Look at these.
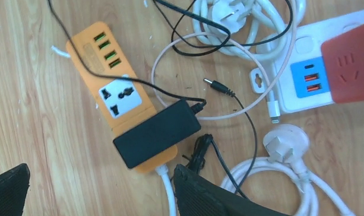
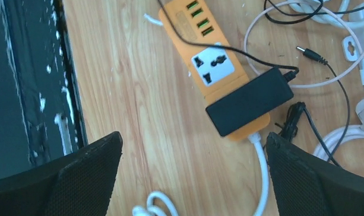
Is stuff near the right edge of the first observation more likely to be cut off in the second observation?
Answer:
yes
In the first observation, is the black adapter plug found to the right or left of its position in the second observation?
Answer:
left
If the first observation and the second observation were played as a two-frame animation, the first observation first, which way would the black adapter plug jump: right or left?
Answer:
right
